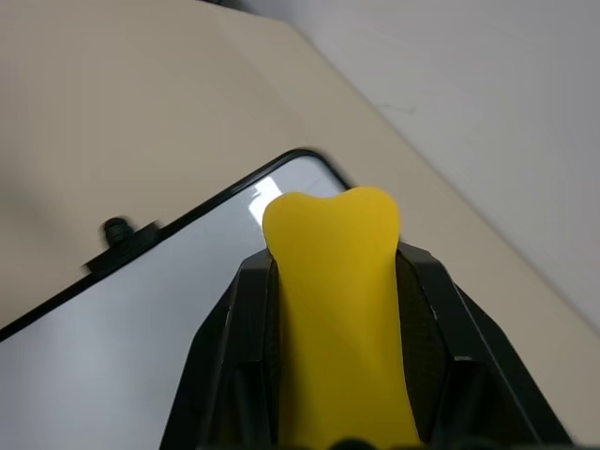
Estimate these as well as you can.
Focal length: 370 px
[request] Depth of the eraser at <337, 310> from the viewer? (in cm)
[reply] 8.2 cm
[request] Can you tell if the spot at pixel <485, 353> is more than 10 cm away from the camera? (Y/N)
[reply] N
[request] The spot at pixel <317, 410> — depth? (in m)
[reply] 0.076 m
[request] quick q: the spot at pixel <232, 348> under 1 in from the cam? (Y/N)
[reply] N
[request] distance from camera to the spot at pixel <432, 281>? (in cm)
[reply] 7.4 cm
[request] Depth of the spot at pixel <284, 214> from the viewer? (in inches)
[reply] 3.6 in
